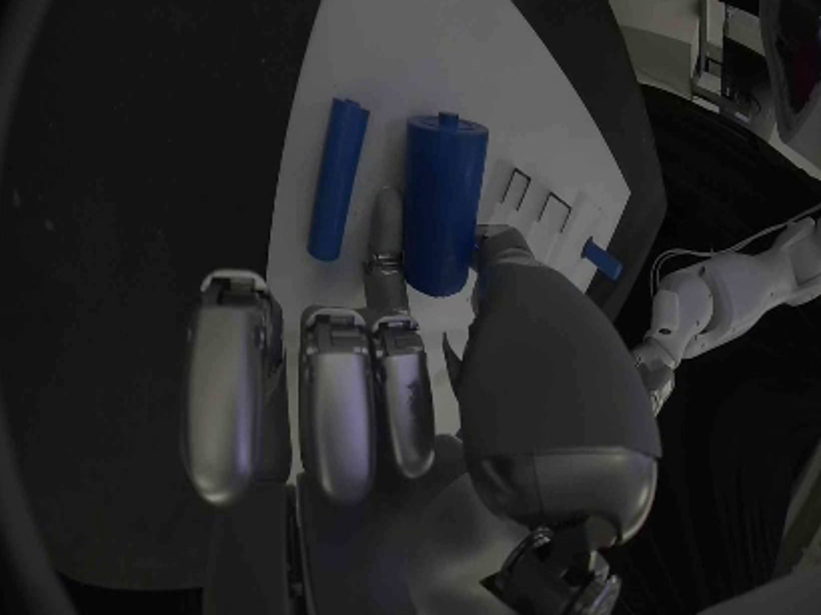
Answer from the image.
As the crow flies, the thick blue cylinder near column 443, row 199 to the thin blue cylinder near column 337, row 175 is 4.2 cm.
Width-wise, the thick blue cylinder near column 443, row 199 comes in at 3.2 cm.
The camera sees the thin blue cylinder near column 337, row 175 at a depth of 9.3 cm.
